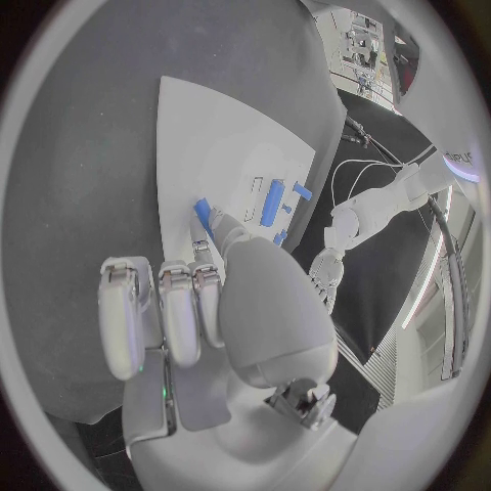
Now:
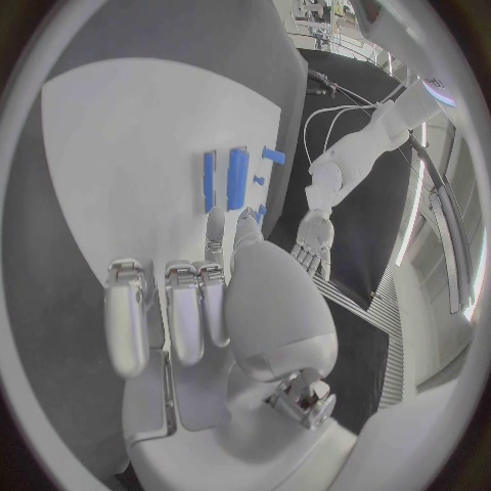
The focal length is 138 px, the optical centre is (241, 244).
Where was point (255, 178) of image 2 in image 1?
[283, 206]
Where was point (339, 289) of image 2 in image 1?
[340, 335]
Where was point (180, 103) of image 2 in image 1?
[246, 136]
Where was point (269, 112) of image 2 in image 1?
[304, 152]
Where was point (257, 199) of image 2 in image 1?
[281, 224]
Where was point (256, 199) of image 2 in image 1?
[281, 224]
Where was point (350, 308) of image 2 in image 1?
[347, 357]
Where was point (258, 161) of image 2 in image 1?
[288, 192]
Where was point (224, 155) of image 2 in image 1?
[266, 182]
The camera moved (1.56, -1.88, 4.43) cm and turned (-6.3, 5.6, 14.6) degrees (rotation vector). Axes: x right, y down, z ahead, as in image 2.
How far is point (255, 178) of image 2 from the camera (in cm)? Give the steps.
Same point in image 1: (283, 206)
Lens distortion: too large to triangulate
Depth ≈ 24.6 cm
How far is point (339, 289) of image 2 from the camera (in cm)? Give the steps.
Same point in image 1: (340, 335)
Lens distortion: too large to triangulate
Depth ≈ 103.5 cm
